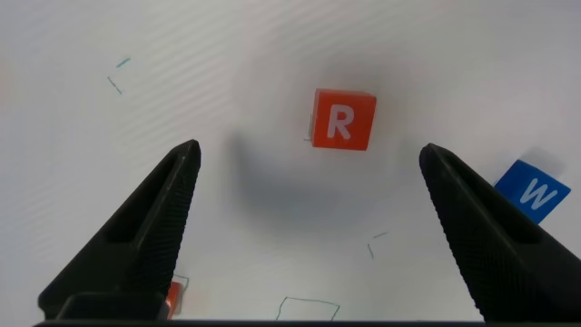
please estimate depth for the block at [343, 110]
From the lens, the block at [343, 110] is about 148 millimetres away.
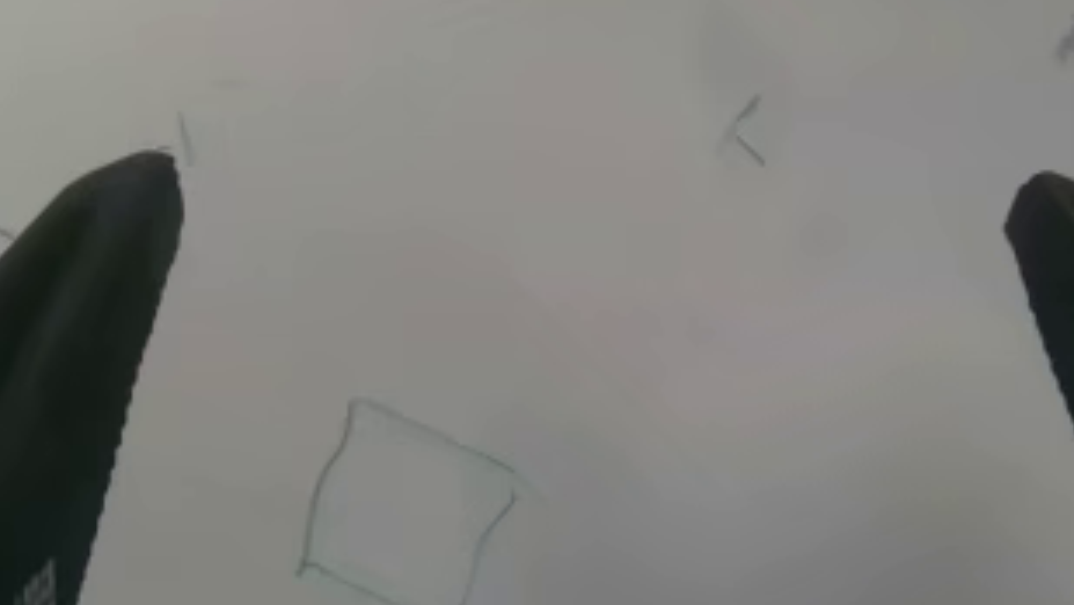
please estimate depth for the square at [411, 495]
From the lens, the square at [411, 495] is about 303 millimetres away.
